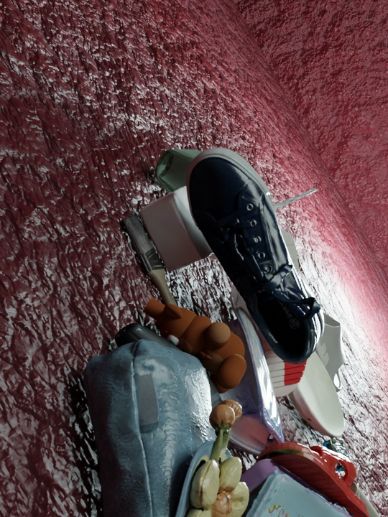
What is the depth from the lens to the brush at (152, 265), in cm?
80.1
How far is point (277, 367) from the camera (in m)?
0.914
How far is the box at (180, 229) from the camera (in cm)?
88.5
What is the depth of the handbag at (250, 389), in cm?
80.8
